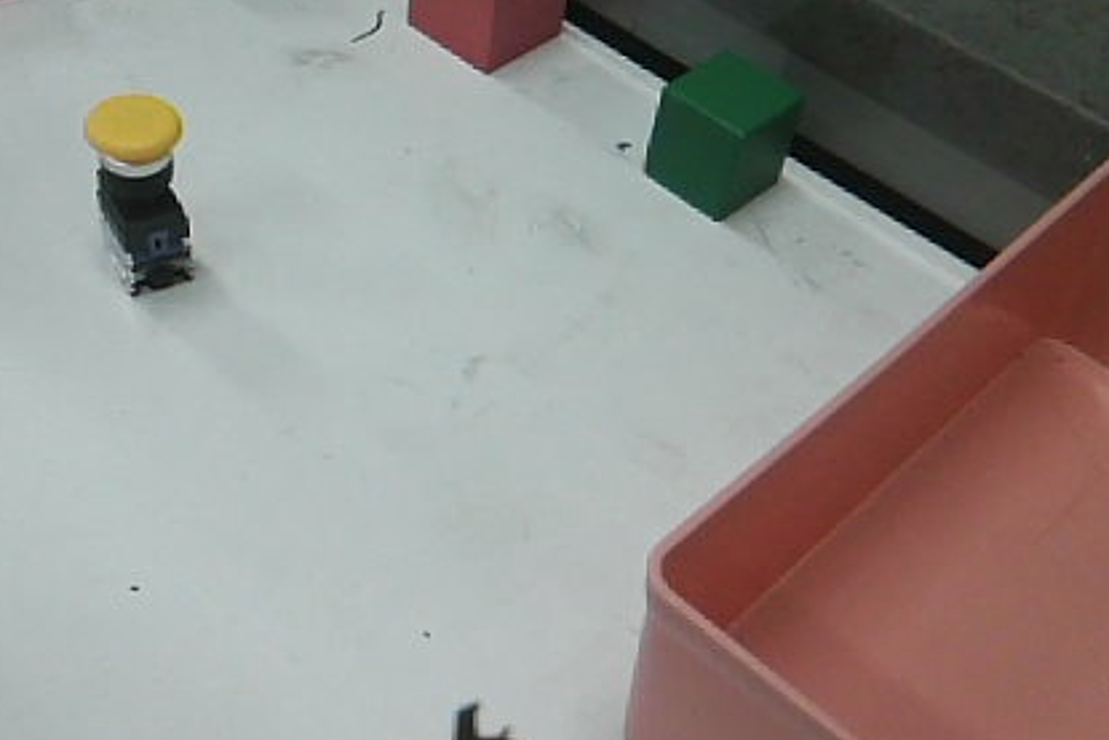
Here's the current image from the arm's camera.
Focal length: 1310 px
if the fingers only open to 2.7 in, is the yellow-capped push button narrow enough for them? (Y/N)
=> Y
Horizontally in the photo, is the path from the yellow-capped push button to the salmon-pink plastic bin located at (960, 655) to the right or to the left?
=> right
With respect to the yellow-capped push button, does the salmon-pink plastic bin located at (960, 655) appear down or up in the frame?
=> down
